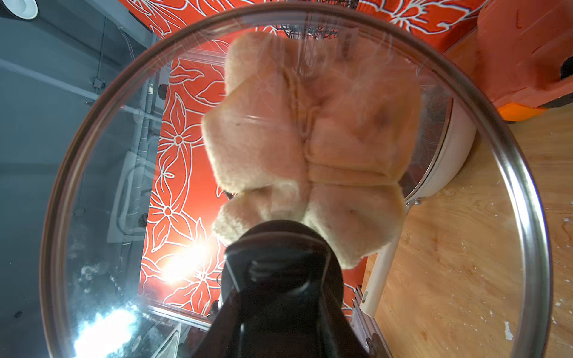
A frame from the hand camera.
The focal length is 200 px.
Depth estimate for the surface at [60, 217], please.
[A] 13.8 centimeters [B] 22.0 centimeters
[A]
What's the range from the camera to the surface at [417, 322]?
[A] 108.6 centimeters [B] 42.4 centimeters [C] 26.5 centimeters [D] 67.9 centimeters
[B]
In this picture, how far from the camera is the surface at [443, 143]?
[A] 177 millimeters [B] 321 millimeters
[B]
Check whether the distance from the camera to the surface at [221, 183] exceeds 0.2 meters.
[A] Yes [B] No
[B]
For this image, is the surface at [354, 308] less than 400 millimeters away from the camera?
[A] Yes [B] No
[B]
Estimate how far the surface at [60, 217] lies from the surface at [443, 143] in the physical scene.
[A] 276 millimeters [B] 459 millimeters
[B]
